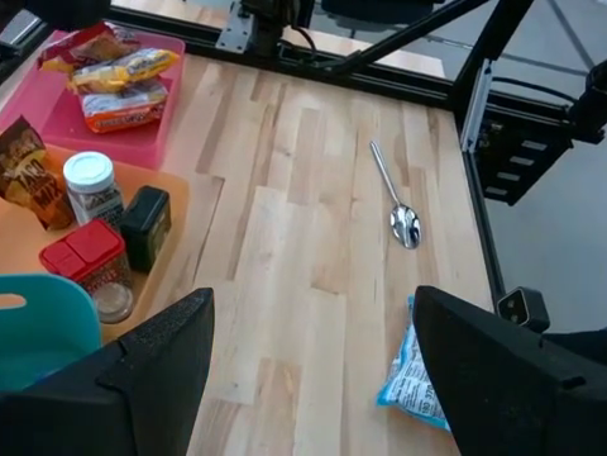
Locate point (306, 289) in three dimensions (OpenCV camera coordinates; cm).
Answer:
(0.3, 7.1, 47.8)

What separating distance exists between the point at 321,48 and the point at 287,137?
0.275m

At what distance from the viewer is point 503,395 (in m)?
0.073

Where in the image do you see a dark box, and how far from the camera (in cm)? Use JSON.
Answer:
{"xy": [144, 227], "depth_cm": 38.4}

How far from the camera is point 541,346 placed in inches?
2.93

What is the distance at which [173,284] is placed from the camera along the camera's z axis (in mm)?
447

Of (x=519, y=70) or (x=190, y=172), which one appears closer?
(x=190, y=172)

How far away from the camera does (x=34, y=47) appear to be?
0.636 m

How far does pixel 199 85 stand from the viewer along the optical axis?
671mm

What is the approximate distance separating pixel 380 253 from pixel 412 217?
0.079 m

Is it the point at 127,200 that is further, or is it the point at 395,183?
the point at 395,183

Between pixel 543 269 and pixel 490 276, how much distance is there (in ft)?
4.683

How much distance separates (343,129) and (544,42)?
3328 mm

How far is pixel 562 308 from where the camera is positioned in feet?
5.398

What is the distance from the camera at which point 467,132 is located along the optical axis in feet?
2.323

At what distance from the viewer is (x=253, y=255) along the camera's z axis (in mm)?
493

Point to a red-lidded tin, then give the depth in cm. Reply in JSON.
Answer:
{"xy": [86, 259], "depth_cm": 35.3}

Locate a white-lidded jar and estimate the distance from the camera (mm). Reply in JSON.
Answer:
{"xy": [91, 184], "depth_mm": 373}

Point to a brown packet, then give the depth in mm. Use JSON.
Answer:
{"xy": [24, 171], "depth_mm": 398}

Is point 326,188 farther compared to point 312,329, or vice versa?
point 326,188

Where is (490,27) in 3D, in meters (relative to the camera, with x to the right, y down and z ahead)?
(0.290, -0.313, 0.655)
